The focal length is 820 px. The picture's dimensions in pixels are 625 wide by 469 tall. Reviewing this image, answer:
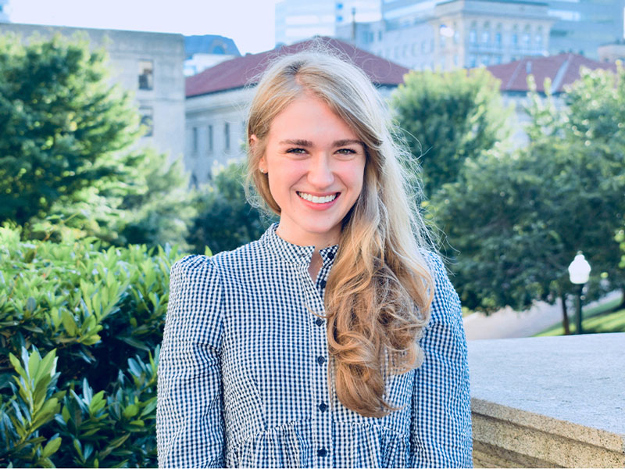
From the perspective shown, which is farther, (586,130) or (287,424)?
(586,130)

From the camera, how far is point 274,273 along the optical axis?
2109 mm

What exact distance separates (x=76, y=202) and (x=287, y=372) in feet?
87.3

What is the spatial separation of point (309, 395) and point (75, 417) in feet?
3.99

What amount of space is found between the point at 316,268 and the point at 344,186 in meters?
0.24

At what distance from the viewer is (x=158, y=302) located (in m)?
3.29

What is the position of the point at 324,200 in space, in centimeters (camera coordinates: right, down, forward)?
(3, -9, 206)

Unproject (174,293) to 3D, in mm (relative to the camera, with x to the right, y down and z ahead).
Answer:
(-341, 146, 2021)

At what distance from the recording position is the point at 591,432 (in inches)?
89.3

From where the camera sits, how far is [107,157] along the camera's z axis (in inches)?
1107

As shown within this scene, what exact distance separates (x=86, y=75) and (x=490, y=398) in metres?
27.7

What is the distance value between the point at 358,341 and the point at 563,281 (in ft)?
83.5

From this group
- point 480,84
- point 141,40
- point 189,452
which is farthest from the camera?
point 141,40

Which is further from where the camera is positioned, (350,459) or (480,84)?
(480,84)

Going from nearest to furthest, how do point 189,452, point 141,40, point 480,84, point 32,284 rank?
point 189,452, point 32,284, point 480,84, point 141,40

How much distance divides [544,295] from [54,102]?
1764 centimetres

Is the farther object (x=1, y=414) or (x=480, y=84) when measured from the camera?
(x=480, y=84)

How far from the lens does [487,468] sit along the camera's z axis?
8.72ft

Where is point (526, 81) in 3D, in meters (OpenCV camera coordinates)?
(15.10, -10.79, 57.72)

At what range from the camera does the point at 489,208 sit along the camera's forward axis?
27.6m

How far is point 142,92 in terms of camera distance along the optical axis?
4709 cm

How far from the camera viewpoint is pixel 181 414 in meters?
1.89

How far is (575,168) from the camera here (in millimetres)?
26547
